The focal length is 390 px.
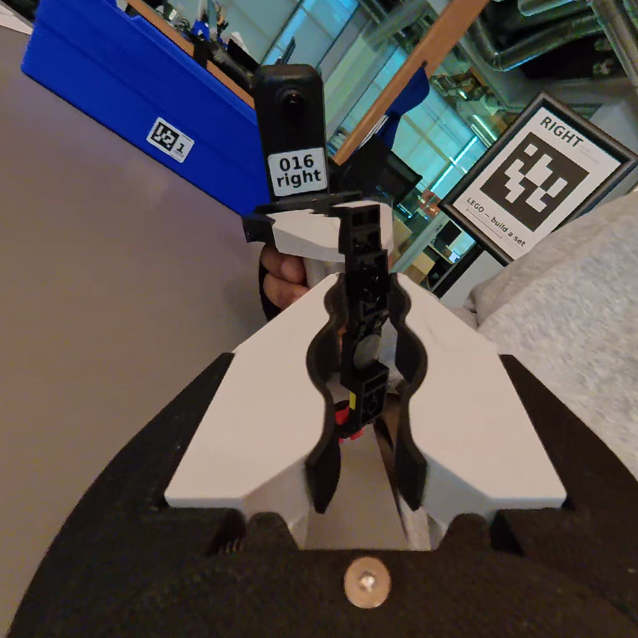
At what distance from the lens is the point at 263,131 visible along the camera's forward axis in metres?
0.26

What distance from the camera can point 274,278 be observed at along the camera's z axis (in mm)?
268

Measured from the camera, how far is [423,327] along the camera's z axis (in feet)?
0.33

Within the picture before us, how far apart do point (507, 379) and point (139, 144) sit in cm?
49.0

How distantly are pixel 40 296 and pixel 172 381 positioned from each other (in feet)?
0.23

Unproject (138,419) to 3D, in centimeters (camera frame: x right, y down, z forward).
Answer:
(-7.5, 4.3, 18.2)

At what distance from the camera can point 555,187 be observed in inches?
28.49

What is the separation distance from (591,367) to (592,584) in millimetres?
246

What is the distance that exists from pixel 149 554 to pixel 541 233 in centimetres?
85.2

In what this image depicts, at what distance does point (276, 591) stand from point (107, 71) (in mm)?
503

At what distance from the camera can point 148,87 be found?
43.2 cm

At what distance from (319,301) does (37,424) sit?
0.11 m

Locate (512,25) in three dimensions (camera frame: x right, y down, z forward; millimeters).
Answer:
(1724, -2589, 3208)

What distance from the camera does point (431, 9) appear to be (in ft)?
12.06

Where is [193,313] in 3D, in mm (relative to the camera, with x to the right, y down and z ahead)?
(-79, -4, 274)

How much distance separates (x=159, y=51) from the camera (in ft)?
1.36

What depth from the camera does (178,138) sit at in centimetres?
46.1

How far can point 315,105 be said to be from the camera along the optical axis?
10.26 inches
